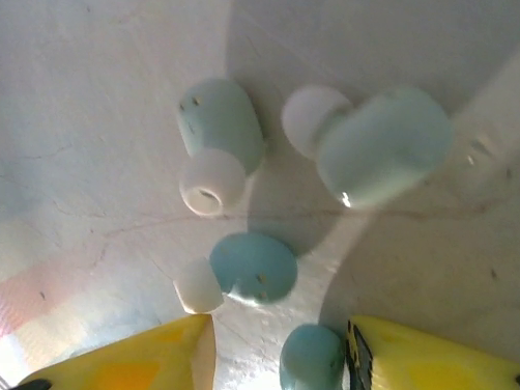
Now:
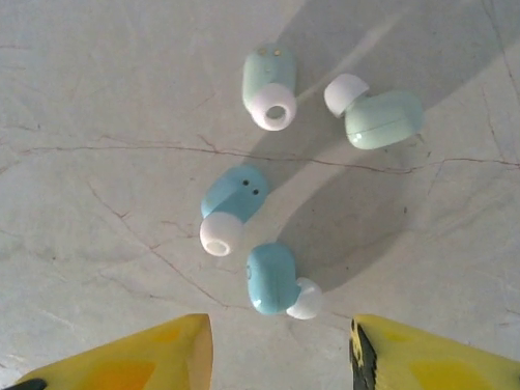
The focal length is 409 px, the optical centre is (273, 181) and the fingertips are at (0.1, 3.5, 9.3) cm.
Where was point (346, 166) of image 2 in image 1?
[374, 214]
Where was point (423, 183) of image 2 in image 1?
[513, 226]
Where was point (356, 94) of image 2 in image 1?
[317, 121]
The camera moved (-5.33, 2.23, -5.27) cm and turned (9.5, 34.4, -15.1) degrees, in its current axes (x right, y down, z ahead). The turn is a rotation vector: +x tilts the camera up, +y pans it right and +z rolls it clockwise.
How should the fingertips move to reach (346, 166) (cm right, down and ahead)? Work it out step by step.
In image 1: (374, 214)
Lens distortion: small
With the camera's turn undone = (374, 214) rotated by (-9.5, -34.4, 15.1) degrees = (98, 281)
Shift in x = 98 - 346 = -248 px
Pixels from centre = 98 - 273 = -175 px
Depth = (focal length * move right - pixels from centre * move ahead) / shift = (409 * (-5.33) - (-175) * (-5.27)) / (-248) = (-2179.97 - 922.25) / (-248) = -3102.22 / (-248) = 12.5 cm
Right of the camera = (x - centre x) * depth / focal length = (346 - 273) * 12.5 / 409 = 2.2 cm
Down from the camera = (y - centre y) * depth / focal length = (166 - 181) * 12.5 / 409 = -0.5 cm
From the fingertips = (right, down, depth) - fingertips = (2.2, -0.5, 12.5) - (0.1, 3.5, 9.3) = (2.1, -4.0, 3.2) cm
Between the fingers? no
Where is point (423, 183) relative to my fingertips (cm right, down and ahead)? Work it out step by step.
In image 1: (513, 226)
Lens distortion: small
With the camera's turn undone = (513, 226) rotated by (-9.5, -34.4, 15.1) degrees = (224, 312)
Shift in x = 224 - 423 = -199 px
Pixels from centre = 224 - 273 = -49 px
Depth = (focal length * move right - pixels from centre * move ahead) / shift = (409 * (-5.33) - (-49) * (-5.27)) / (-199) = (-2179.97 - 258.23) / (-199) = -2438.2 / (-199) = 12.3 cm
Right of the camera = (x - centre x) * depth / focal length = (423 - 273) * 12.3 / 409 = 4.5 cm
Down from the camera = (y - centre y) * depth / focal length = (183 - 181) * 12.3 / 409 = 0.1 cm
From the fingertips = (right, down, depth) - fingertips = (4.5, 0.1, 12.3) - (0.1, 3.5, 9.3) = (4.4, -3.4, 3.0) cm
Between the fingers? no
